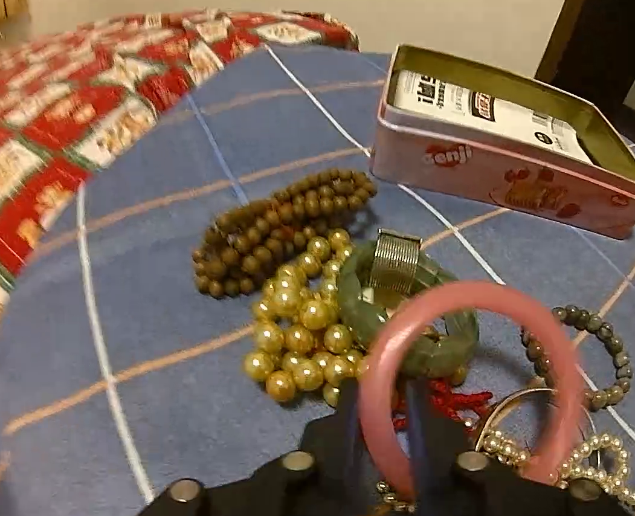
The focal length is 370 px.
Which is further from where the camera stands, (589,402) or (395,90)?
(395,90)

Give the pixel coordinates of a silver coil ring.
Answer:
(395, 264)

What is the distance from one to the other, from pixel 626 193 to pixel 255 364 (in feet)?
0.787

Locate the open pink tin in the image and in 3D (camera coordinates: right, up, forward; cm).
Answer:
(504, 179), at (11.0, 4.9, 20.0)

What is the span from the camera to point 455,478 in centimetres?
6.4

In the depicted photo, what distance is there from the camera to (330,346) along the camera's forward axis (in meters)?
0.134

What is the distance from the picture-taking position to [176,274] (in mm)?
164

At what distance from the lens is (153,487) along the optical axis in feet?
0.331

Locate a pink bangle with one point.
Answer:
(546, 324)

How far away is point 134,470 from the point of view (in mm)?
104

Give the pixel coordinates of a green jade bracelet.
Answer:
(359, 300)

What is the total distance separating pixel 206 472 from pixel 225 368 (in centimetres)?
4.1

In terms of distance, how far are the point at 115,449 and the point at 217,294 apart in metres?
0.078

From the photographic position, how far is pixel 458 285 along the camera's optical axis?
0.110m

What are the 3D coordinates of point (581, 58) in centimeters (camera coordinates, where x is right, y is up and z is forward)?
(189.8, 161.3, 200.5)

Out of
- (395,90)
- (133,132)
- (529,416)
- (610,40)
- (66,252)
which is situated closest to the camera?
(529,416)

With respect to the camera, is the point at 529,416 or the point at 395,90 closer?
the point at 529,416

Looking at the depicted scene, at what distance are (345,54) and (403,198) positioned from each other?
0.757ft

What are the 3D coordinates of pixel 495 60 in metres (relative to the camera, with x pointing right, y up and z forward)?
(0.625, 0.767, 1.141)

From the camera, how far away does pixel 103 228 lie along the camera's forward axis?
17.6cm

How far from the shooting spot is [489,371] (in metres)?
0.140

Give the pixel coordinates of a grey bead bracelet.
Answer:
(617,353)
